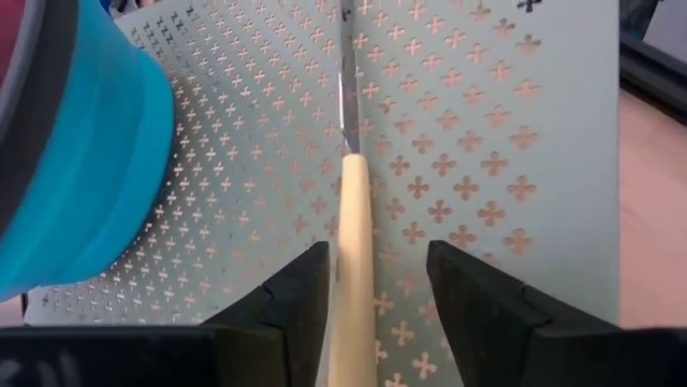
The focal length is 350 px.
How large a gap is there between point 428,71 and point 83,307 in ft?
0.762

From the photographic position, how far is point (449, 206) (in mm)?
115

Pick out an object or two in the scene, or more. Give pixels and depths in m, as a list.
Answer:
- stand [494, 161]: 0.111 m
- bowl [74, 161]: 0.129 m
- thin pale cream stick [354, 247]: 0.116 m

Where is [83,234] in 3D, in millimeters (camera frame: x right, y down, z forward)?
(-115, 17, 151)

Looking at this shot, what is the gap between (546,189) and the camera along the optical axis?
101 mm

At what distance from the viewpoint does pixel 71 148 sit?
127mm

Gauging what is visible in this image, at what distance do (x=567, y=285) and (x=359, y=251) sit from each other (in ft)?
0.196

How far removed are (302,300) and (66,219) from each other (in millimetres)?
123

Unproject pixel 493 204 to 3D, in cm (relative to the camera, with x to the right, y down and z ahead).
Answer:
(4.6, 0.3, 10.8)

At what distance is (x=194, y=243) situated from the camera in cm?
17.2

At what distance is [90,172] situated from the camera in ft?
0.453

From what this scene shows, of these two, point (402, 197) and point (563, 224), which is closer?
point (563, 224)

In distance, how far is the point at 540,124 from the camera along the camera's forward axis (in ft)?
0.349

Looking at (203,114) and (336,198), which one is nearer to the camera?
(336,198)

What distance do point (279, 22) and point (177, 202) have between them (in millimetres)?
110

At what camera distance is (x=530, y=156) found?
10.6 cm

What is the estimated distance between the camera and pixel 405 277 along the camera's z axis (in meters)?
0.117

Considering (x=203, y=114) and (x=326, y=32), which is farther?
(x=203, y=114)
